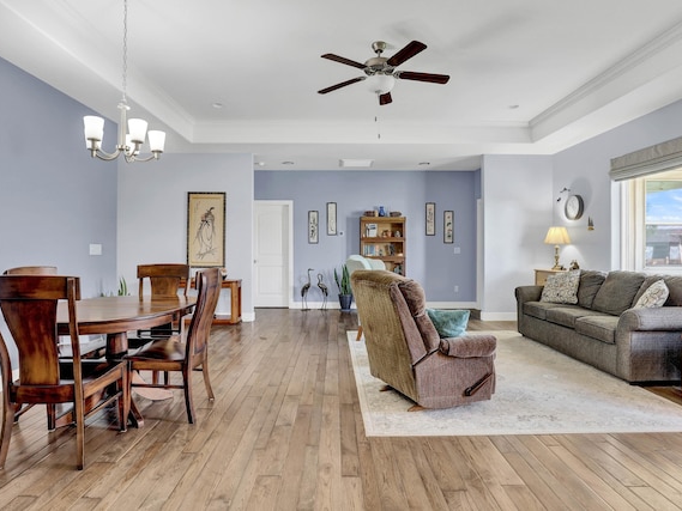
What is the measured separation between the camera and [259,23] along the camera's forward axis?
3.18m

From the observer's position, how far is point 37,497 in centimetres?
183

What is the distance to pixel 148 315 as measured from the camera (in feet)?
7.80

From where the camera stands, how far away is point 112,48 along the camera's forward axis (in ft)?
11.7

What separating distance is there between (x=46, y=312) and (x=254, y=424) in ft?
4.39

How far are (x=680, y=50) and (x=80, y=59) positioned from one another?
15.5 ft

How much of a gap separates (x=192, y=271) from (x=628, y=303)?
5412 millimetres

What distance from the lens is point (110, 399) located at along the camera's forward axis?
2367mm

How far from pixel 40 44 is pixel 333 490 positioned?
3.57 metres

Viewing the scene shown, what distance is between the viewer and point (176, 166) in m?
6.22

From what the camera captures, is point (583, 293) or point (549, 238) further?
point (549, 238)

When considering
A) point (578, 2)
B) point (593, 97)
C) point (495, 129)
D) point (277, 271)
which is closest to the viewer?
point (578, 2)

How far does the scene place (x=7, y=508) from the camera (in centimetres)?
175

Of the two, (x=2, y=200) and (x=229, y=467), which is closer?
(x=229, y=467)

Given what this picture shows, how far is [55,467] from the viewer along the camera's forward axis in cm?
208

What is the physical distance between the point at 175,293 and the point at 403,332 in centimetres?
201

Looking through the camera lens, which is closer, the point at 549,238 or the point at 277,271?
the point at 549,238

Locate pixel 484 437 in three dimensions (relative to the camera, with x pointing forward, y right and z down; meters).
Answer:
(2.45, 0.83, 1.06)

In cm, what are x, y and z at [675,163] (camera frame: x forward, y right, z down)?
(410, 323, -89)

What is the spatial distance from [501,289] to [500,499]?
4.96 meters

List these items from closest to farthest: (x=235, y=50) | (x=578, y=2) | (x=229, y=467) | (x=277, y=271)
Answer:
(x=229, y=467) < (x=578, y=2) < (x=235, y=50) < (x=277, y=271)

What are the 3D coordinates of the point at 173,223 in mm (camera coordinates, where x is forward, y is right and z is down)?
(6224, -2502, -482)

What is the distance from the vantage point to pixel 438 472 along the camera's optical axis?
207 centimetres
